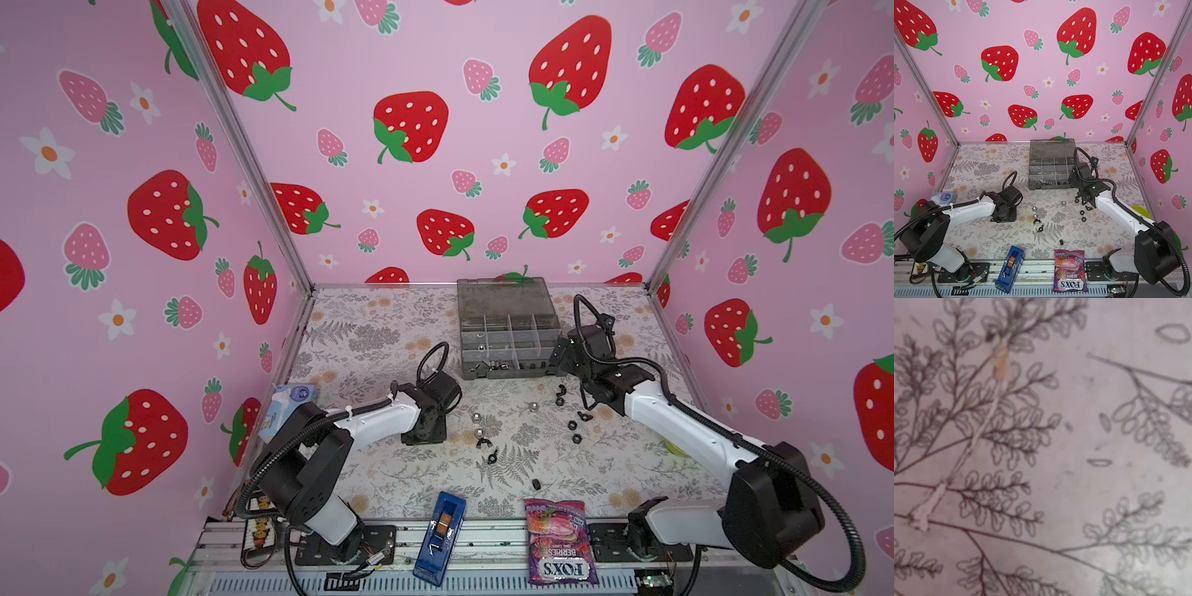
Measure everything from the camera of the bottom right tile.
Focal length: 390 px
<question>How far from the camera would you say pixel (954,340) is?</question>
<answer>Depth: 7.7 centimeters.</answer>
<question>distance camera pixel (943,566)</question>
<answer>The camera is 8.7 centimeters from pixel (943,566).</answer>
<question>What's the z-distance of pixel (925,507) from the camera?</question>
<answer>Somewhere near 8.3 centimeters.</answer>
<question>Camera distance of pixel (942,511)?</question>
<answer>Pixel (942,511) sits about 8.4 centimeters away.</answer>
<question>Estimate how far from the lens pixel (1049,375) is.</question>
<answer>Looks like 8.2 centimeters.</answer>
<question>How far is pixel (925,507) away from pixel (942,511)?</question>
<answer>roughly 0.4 centimeters</answer>
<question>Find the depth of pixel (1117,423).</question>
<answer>About 8.7 centimeters.</answer>
